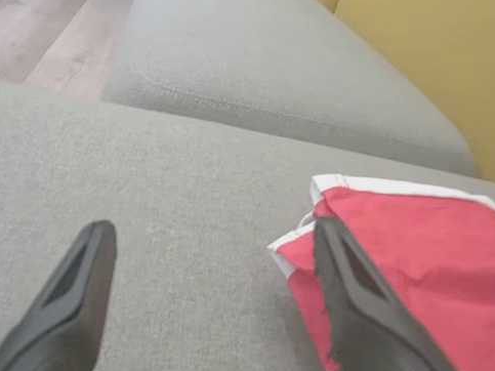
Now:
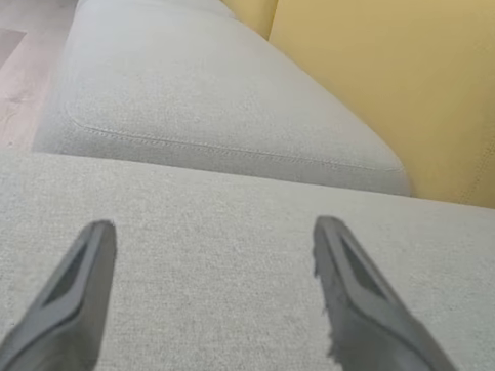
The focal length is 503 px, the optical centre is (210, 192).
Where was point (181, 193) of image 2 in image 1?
[251, 151]
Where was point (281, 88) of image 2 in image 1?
[348, 61]
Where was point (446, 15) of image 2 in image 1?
out of view
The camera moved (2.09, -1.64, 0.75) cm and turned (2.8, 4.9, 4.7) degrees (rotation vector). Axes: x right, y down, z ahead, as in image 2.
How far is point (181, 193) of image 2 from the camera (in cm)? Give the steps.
Same point in image 1: (251, 151)
Lens distortion: small
Corrected for the turn = (251, 151) rotated by (-2.8, -4.9, -4.7) degrees = (205, 174)
Shift in x = 205 - 181 = 24 px
Pixels from centre = 205 - 210 = -5 px
Depth = (focal length * move right - pixels from centre * move ahead) / shift = (503 * 2.09 - (-5) * 0.75) / 24 = (1051.27 - (-3.75)) / 24 = 1055.02 / 24 = 44.0 cm
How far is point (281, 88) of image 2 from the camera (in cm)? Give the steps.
Same point in image 1: (348, 61)
Lens distortion: small
Corrected for the turn = (348, 61) rotated by (-2.8, -4.9, -4.7) degrees = (292, 80)
Shift in x = 292 - 281 = 11 px
Pixels from centre = 292 - 210 = 82 px
Depth = (focal length * move right - pixels from centre * move ahead) / shift = (503 * 2.09 - 82 * 0.75) / 11 = (1051.27 - 61.5) / 11 = 989.77 / 11 = 90.0 cm
